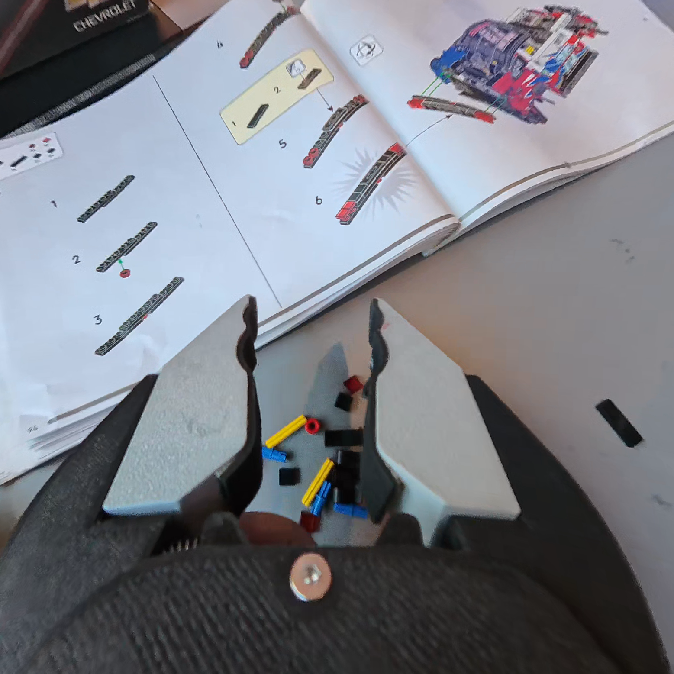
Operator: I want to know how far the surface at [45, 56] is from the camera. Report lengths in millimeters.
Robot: 227 mm from the camera.
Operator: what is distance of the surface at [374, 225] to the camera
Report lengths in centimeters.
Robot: 16.7 cm, roughly.
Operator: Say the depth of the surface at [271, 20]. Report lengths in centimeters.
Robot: Somewhere near 18.6 cm.
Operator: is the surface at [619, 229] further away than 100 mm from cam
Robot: yes
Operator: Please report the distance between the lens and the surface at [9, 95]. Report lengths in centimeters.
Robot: It's roughly 22.1 cm from the lens.
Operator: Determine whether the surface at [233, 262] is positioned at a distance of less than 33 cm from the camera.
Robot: yes
